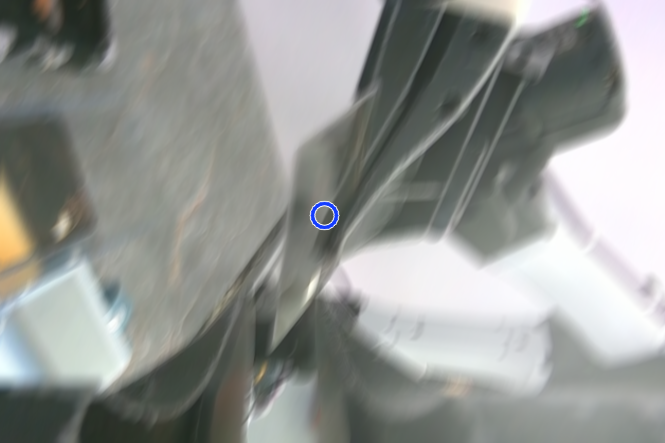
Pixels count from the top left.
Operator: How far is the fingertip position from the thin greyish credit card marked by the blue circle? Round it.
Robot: Approx. 4 cm.
